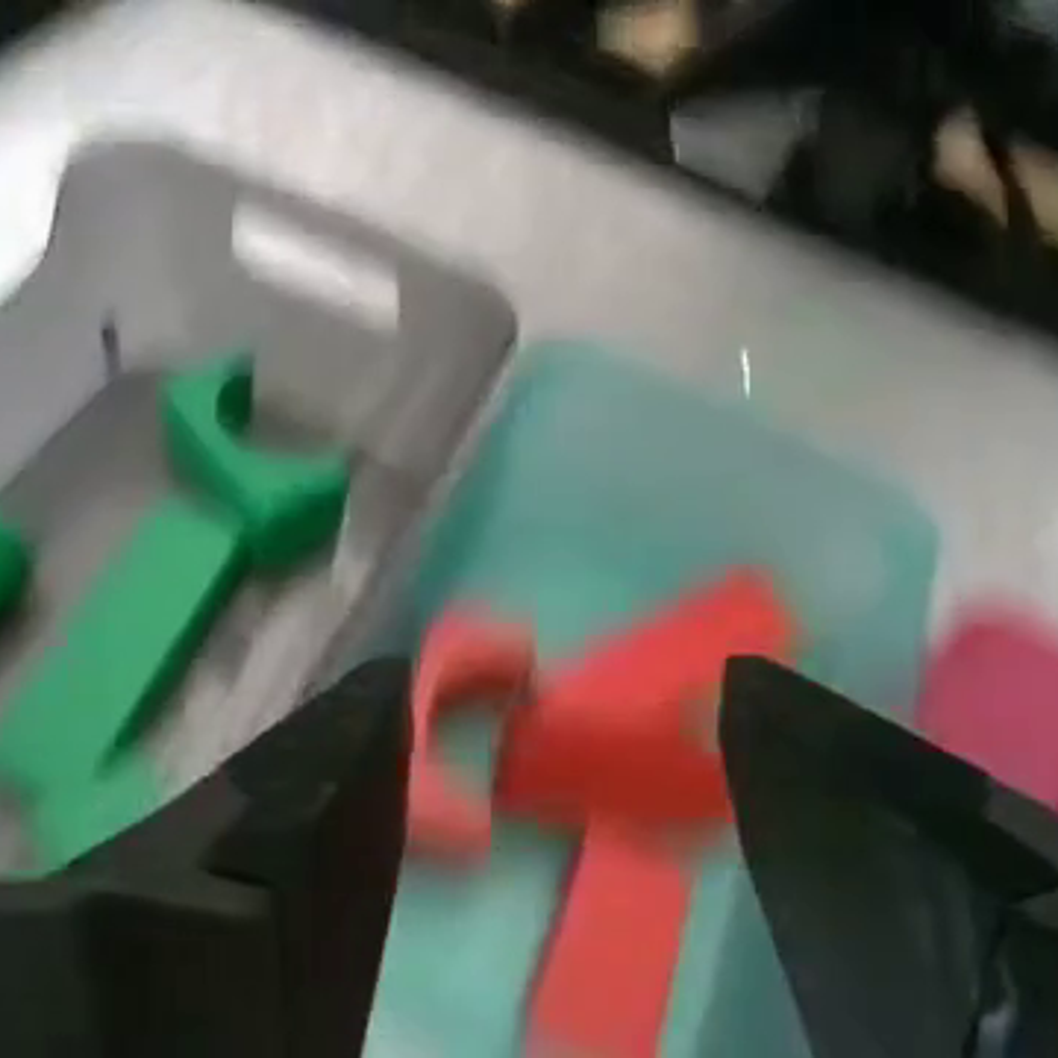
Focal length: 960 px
**Question:** In the frame, is the red plastic bar block seen at column 603, row 983 to the right or to the left of the grey tray seen at column 198, row 265?
**Answer:** right

**Question:** To reach the green block seen at column 139, row 618, does the red plastic bar block seen at column 603, row 983 need to go left or right, judging by the image?
**Answer:** left

**Question:** Does the green block seen at column 139, row 618 need to move down or up in the image so that it reaches the grey tray seen at column 198, row 265?
**Answer:** up

